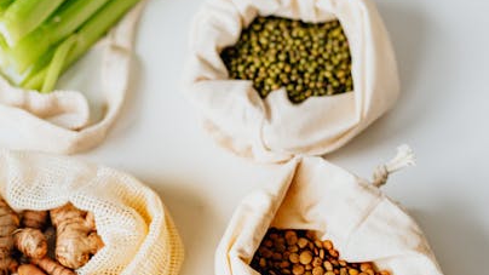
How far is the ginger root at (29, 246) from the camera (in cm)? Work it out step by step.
Endpoints: (31, 227), (31, 260)
Physical size ≈ 2.9 cm
Size in the image = 260 − 227 = 33 px
Focal length ≈ 1020 px
Depth = focal length × physical size / size in the image = 1020 × 2.9 / 33 = 89.6 cm
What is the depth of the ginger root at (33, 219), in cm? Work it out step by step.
Endpoints: (21, 219), (48, 219)
Physical size ≈ 2.5 cm
Size in the image = 48 − 21 = 27 px
Depth = focal length × physical size / size in the image = 1020 × 2.5 / 27 = 94.4 cm
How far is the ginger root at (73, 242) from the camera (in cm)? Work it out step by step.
Endpoints: (73, 205), (73, 271)
Physical size ≈ 5.9 cm
Size in the image = 271 − 205 = 66 px
Depth = focal length × physical size / size in the image = 1020 × 5.9 / 66 = 91.2 cm
